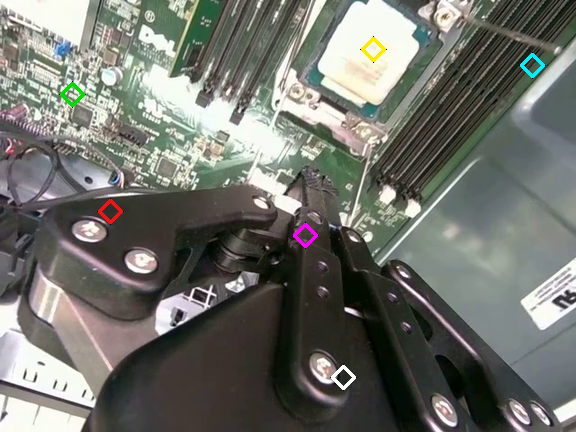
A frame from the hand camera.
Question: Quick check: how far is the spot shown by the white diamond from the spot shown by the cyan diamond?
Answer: 21.3 centimetres

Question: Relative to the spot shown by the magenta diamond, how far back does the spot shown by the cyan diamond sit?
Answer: 8.4 centimetres

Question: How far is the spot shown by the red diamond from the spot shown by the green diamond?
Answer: 17.7 centimetres

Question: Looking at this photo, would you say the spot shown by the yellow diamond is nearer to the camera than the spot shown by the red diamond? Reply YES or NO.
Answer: NO

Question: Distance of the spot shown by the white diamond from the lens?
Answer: 6.2 centimetres

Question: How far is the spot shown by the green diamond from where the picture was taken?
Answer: 21.1 centimetres

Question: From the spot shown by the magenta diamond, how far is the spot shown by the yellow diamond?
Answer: 12.7 centimetres

